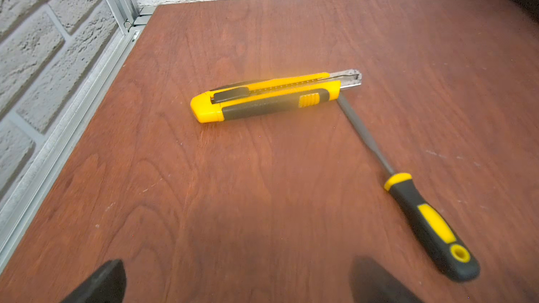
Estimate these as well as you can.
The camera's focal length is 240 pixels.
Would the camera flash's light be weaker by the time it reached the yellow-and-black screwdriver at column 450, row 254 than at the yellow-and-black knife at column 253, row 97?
No.
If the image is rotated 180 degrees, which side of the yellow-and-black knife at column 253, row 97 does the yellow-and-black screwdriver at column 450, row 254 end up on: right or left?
Left.
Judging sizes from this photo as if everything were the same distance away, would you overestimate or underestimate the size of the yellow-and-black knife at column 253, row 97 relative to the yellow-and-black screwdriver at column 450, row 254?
Underestimate.
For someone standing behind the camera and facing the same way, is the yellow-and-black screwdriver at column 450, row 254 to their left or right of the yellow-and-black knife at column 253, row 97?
Right.
